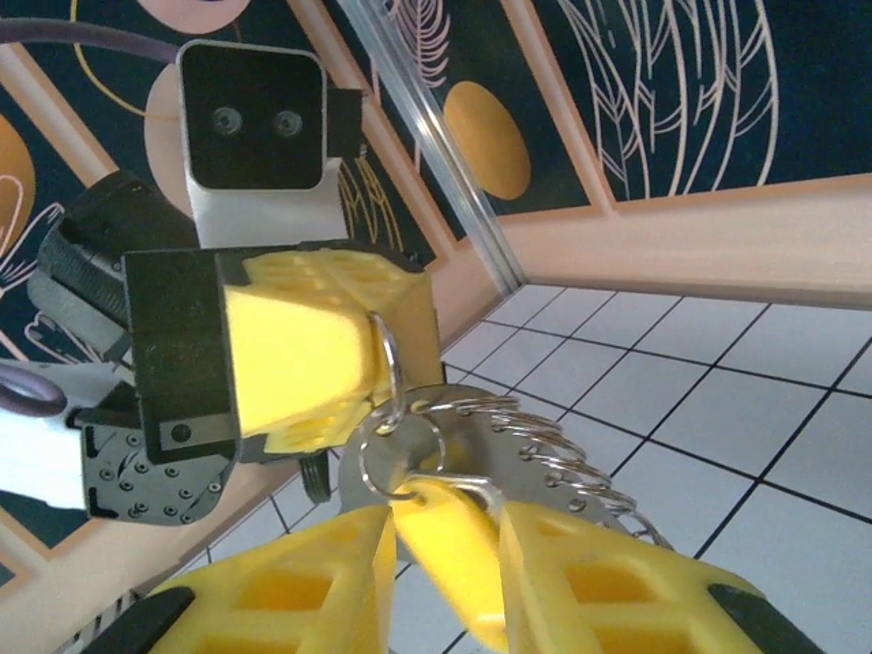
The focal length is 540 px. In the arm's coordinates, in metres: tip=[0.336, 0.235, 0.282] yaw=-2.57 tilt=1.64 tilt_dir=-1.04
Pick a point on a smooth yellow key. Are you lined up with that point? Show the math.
Smooth yellow key: at (453, 552)
Where the gripper would land if lowered straight down: below the picture
Offset right in the picture ~ -0.007 m
Offset up in the picture ~ 0.013 m
Picture right, in the arm's axes = (cos(yaw), sin(yaw)) = (cos(-2.57), sin(-2.57)) = (-0.841, -0.541)
Picture up, in the arm's axes = (-sin(yaw), cos(yaw)) = (0.541, -0.841)
Move = offset right * picture right + offset up * picture up = -0.007 * (-0.841, -0.541) + 0.013 * (0.541, -0.841) = (0.013, -0.007) m
New position = tip + move = (0.336, 0.235) + (0.013, -0.007) = (0.349, 0.228) m
Length of the move = sqrt(0.013**2 + (-0.007)**2) = 0.015 m
Lined up (within 0.02 m)? 0.015 < 0.02, so yes
